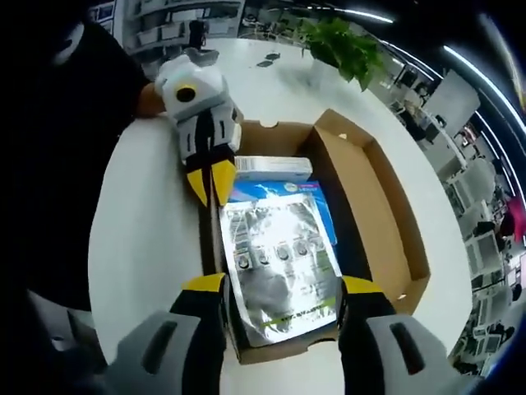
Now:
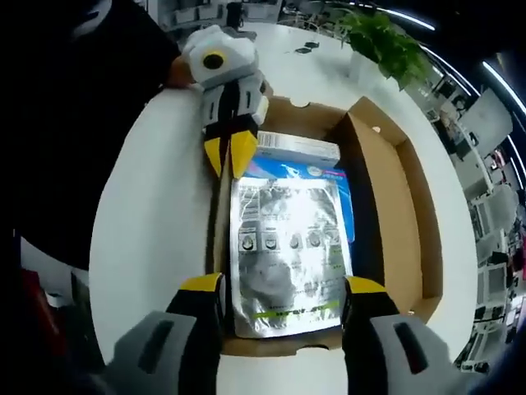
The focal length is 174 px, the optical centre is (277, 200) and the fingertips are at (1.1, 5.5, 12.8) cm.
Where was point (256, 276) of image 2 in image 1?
[257, 290]
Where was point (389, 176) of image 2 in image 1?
[360, 179]
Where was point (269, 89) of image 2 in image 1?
[240, 114]
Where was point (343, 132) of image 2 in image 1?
[312, 145]
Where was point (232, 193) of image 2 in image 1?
[220, 220]
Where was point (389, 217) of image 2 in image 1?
[365, 216]
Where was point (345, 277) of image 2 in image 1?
[341, 279]
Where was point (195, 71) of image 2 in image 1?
[168, 104]
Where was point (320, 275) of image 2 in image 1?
[312, 278]
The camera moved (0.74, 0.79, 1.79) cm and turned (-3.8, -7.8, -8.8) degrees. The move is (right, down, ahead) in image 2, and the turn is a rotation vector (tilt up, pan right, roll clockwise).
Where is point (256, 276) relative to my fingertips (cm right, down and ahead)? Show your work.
In image 1: (257, 290)
Lens distortion: too large to triangulate
Depth ≈ 14.2 cm
Right of the camera ≈ -1.8 cm
Down from the camera ≈ 6.7 cm
From the fingertips = (right, down, depth) - fingertips = (-1.8, 6.7, 14.2) - (1.1, 5.5, 12.8) = (-2.9, 1.2, 1.4) cm
Between the fingers? maybe
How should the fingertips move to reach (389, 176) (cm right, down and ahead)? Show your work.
In image 1: (360, 179)
Lens distortion: too large to triangulate
Depth ≈ 20.7 cm
Right of the camera ≈ 15.9 cm
Down from the camera ≈ -3.4 cm
From the fingertips = (right, down, depth) - fingertips = (15.9, -3.4, 20.7) - (1.1, 5.5, 12.8) = (14.8, -8.9, 7.9) cm
Between the fingers? no
